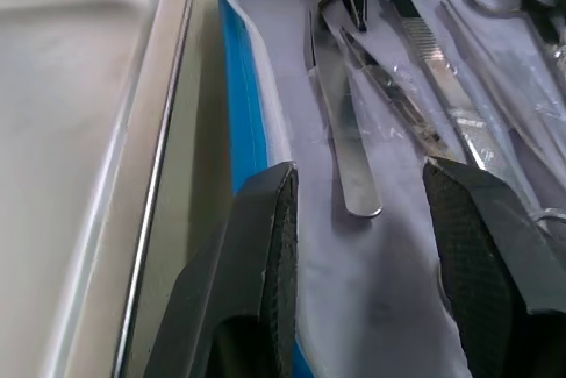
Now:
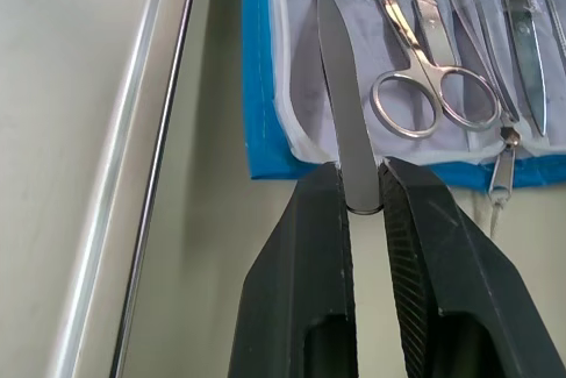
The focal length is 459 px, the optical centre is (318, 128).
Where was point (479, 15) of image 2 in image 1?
[546, 130]
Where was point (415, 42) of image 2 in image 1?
hidden
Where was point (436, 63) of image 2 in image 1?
hidden
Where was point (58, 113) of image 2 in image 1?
out of view
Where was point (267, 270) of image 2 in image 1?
on the gripper
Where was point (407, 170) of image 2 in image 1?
on the gripper
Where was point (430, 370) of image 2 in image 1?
on the gripper
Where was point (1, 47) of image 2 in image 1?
out of view
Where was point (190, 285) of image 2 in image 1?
out of view
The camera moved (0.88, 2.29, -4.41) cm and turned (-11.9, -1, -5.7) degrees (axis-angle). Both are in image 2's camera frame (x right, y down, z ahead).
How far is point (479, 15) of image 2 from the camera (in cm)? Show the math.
Match in image 1: (546, 130)
Lens distortion: small
Without the rotation = (546, 130) rotated by (11.9, 1, 5.7) degrees = (563, 57)
Parallax in x = 563 - 479 = 84 px
Pixels from centre = 563 - 318 = 245 px
Depth = (focal length * move right - pixels from centre * move ahead) / parallax = (459 * 0.88 - 245 * (-4.41)) / 84 = (403.92 - (-1080.45)) / 84 = 1484.37 / 84 = 17.7 cm
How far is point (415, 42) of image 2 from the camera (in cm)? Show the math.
Match in image 1: hidden, so can't triangulate
Depth ~ 17.0 cm
